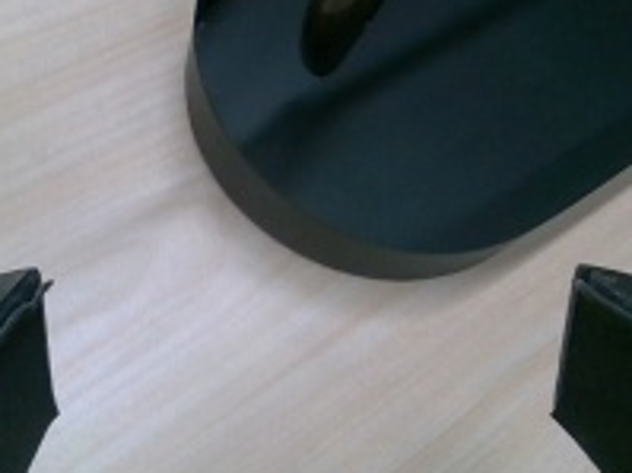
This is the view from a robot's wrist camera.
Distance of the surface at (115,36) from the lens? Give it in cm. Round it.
Close to 25cm.

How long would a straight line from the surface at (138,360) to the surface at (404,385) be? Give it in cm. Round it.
Estimated: 9cm.

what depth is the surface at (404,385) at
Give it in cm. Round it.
The depth is 23cm.

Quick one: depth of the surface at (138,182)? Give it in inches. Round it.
Roughly 9in from the viewpoint.

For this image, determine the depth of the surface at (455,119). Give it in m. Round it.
Around 0.28m.

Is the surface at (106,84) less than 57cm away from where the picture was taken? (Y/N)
Y

